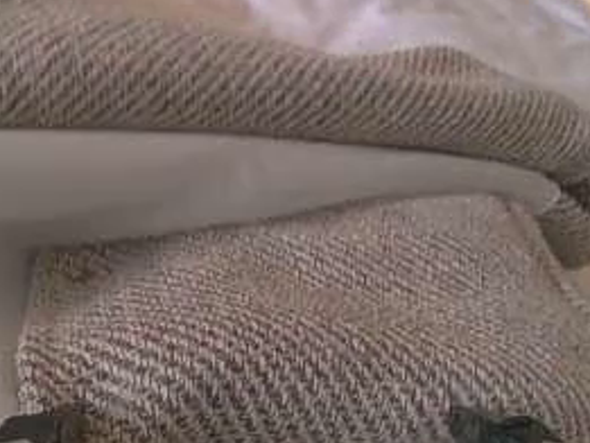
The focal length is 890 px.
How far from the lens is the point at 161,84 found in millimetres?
309

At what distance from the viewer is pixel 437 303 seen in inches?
11.68

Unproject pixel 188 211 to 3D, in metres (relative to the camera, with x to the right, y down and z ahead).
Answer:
(-0.037, -0.004, 0.309)

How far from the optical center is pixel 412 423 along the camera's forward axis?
250mm

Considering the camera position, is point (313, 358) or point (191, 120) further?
point (191, 120)

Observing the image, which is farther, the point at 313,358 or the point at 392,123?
the point at 392,123

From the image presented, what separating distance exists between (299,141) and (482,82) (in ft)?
0.376

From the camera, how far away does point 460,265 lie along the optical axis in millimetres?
325

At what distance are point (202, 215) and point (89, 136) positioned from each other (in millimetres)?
48

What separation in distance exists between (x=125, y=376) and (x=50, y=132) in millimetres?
96

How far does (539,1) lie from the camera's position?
3.835 feet

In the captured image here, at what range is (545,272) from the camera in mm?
347

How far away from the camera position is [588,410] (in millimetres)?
267

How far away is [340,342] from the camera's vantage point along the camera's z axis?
25.7 centimetres

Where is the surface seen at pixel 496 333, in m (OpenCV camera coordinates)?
(0.062, 0.035, 0.283)

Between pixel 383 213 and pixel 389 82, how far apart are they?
5.7 cm

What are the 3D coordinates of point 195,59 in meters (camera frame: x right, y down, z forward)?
(-0.036, -0.059, 0.319)

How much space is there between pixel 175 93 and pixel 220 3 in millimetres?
370

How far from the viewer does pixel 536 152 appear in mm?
424

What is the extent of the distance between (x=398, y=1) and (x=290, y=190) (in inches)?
21.18
